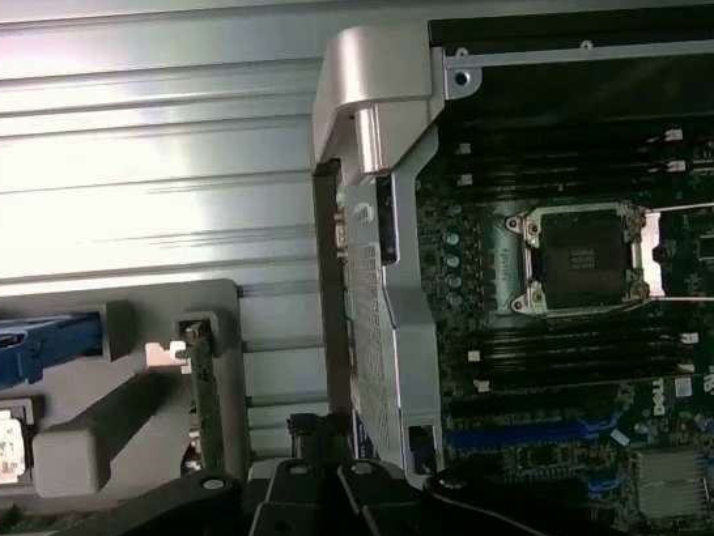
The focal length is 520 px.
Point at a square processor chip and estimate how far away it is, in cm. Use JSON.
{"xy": [585, 252], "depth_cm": 35.2}
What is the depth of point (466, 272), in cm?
35.1
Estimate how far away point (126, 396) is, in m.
0.298
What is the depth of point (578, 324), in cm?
35.3
